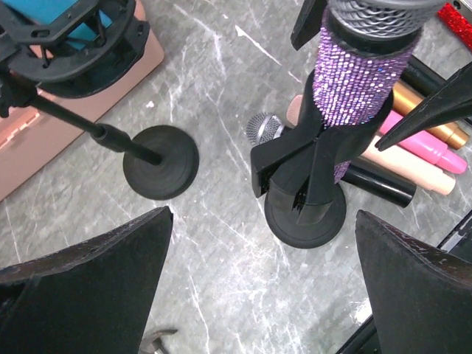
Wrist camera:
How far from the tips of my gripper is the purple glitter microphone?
8.9 cm.
